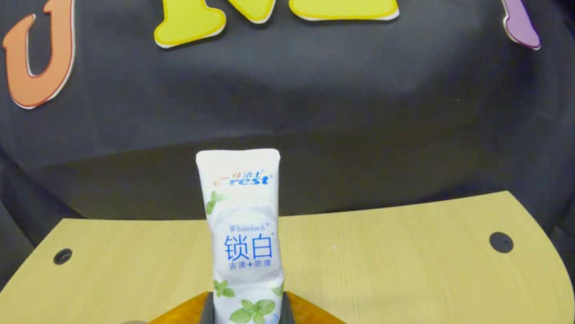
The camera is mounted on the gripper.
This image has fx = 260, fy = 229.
How far is the spot at pixel (354, 182) from me, looking through this camera?
Answer: 16.7 inches
How far is the spot at pixel (385, 217) from me, looking through this camera?
Answer: 17.2 inches
How far is the spot at pixel (394, 159) from me, looking through this camera?
Answer: 15.6 inches
How far is the spot at pixel (68, 156) from me, looking through this camera?
Answer: 15.5 inches
How far is the spot at pixel (117, 155) from me, looking through this camera?
Answer: 15.6 inches
How far is the spot at pixel (213, 110) from me, looking through this camera?
Answer: 14.3 inches
What is the distance between the camera and the spot at pixel (339, 166)?
Answer: 16.0 inches
